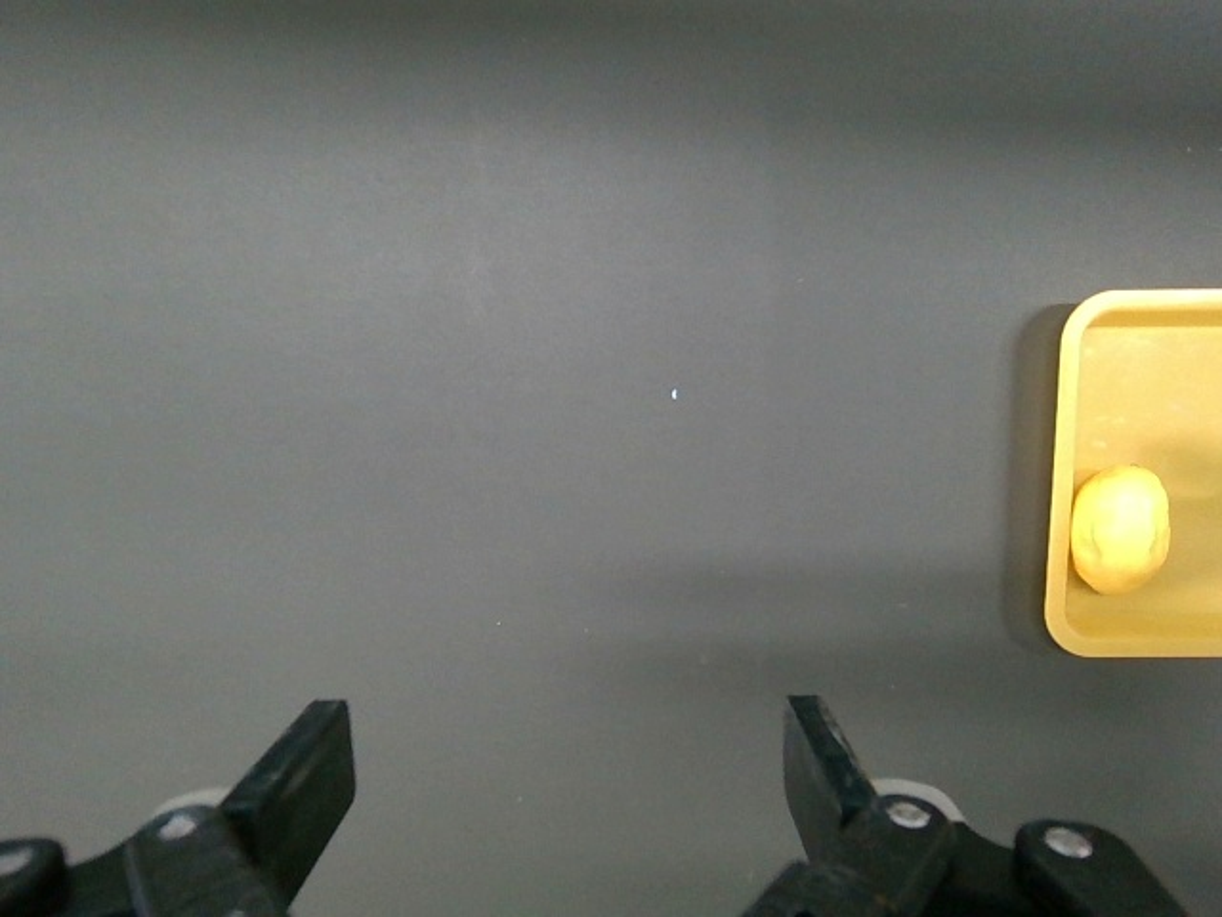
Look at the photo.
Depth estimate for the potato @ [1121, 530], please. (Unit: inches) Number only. 20.0
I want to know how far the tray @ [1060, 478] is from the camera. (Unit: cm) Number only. 53.2
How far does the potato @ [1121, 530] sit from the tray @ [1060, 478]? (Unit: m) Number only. 0.051
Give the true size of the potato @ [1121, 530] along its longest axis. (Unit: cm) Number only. 9.0
